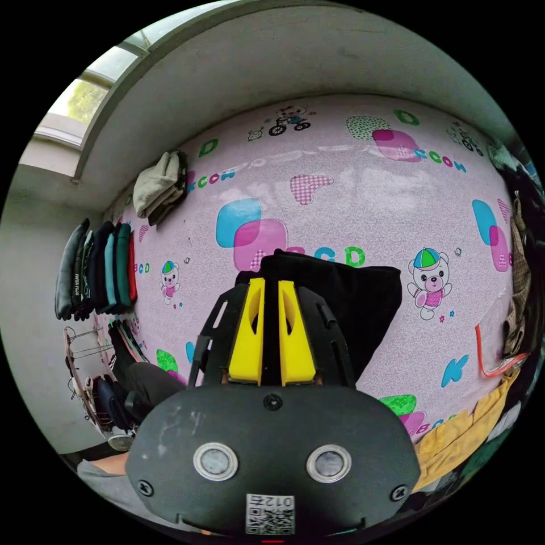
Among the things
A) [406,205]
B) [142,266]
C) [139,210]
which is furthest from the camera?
[142,266]

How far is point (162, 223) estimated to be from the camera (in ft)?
1.67

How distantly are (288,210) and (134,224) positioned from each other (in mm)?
810

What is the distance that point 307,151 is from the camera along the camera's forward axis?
0.33m

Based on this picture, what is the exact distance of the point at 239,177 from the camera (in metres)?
0.40

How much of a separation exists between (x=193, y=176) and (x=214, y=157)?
10.4cm

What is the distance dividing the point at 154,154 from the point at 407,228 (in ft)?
3.48

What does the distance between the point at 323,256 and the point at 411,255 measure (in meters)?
0.19

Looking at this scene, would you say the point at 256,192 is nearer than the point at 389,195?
No

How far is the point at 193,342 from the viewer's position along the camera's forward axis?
0.42m

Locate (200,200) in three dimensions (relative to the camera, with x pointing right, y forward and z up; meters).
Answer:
(-0.231, 0.441, 0.240)

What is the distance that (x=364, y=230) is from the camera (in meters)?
0.29

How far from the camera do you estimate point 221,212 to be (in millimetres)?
408

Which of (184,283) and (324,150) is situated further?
(184,283)

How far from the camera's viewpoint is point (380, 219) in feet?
0.91

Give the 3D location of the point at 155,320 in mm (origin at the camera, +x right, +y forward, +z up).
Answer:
(-450, 494, -167)

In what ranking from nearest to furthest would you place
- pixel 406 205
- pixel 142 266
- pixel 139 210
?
pixel 406 205, pixel 139 210, pixel 142 266

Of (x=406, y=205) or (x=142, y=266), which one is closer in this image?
(x=406, y=205)

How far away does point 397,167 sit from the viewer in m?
0.26

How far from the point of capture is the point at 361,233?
0.950 ft

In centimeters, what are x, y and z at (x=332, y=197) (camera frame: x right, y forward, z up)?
(13.0, 31.2, 17.5)

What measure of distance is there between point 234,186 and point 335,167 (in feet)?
0.89

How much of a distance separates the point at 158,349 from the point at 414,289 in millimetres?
817
